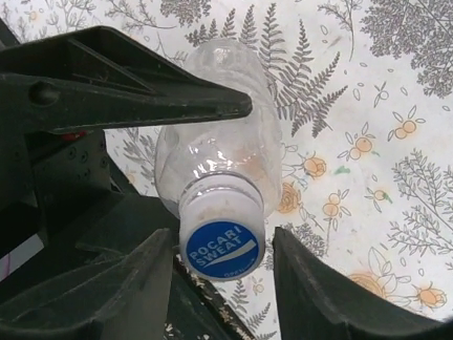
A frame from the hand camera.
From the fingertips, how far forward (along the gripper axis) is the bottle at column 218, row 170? 2.2 centimeters
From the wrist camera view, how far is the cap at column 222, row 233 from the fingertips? 1.6 centimeters
